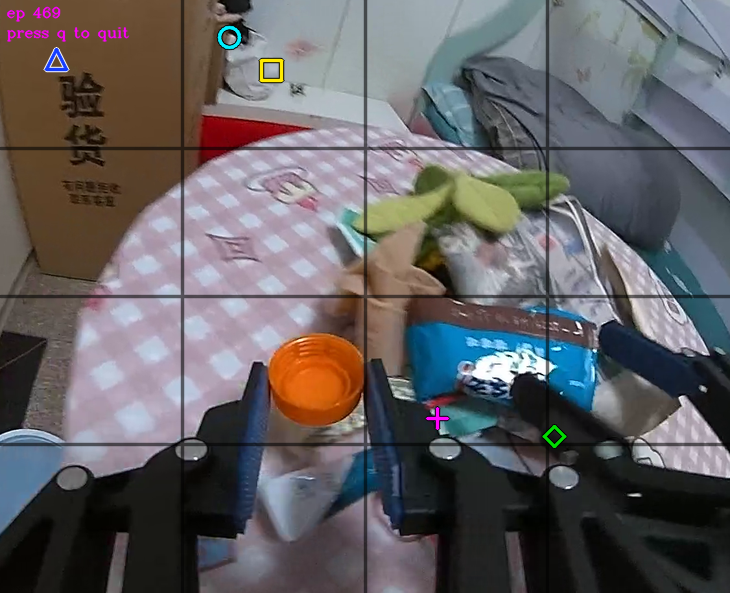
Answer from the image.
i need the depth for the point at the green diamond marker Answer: About 109 millimeters.
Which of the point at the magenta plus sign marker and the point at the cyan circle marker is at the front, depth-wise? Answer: The point at the magenta plus sign marker is closest.
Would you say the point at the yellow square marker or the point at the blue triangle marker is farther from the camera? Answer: It's the point at the yellow square marker.
